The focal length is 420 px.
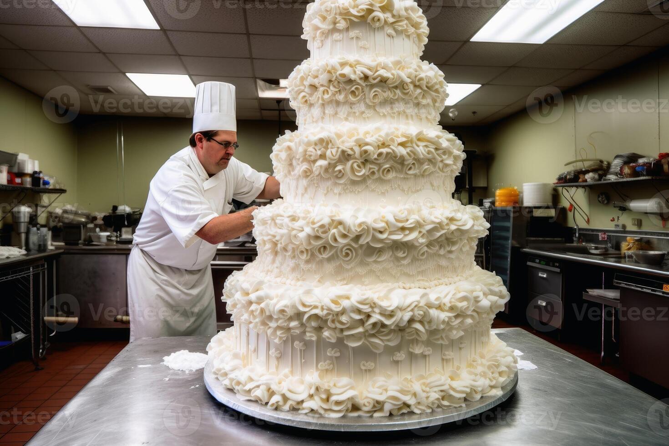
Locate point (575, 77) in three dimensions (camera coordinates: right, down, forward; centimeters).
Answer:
(312, -189, 543)

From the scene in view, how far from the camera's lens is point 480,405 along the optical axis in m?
1.26

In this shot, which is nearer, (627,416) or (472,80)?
(627,416)

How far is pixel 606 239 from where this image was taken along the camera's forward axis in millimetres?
5348

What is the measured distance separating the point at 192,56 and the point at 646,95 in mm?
5091

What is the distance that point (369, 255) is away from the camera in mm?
1299

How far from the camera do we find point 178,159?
2.30 m

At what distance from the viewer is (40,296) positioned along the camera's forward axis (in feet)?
14.8

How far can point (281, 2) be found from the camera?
11.6 feet

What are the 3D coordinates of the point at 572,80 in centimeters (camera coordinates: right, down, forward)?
(316, -189, 558)

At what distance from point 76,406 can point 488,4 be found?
13.0ft

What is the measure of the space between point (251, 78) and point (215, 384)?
4804mm

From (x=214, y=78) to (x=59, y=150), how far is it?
3151 mm

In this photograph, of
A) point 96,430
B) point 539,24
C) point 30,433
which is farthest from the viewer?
point 539,24

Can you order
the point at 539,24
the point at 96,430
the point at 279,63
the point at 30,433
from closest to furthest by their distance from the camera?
the point at 96,430, the point at 30,433, the point at 539,24, the point at 279,63

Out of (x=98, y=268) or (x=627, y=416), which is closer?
(x=627, y=416)

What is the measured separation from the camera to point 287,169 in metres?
1.52

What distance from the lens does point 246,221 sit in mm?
1833

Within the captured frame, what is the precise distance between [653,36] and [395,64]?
4179 mm

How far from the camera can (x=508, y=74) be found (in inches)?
208

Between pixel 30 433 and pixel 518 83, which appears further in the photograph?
pixel 518 83

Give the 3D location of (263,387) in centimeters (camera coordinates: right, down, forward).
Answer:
(-21, 49, 126)

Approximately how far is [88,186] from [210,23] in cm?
484
